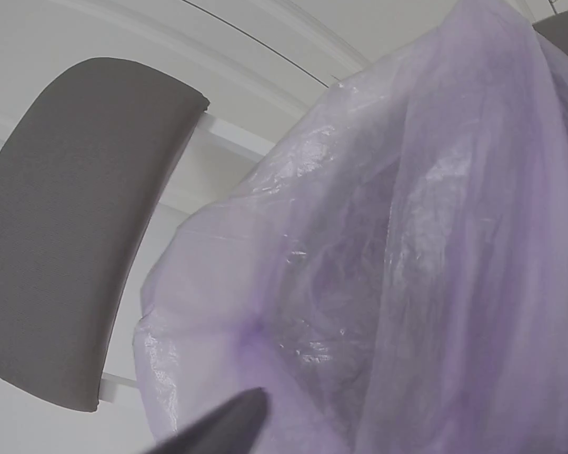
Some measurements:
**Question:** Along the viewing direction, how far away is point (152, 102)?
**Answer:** 0.309 m

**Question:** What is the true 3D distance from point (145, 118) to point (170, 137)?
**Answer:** 0.036 m

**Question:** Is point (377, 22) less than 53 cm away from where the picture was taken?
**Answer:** Yep

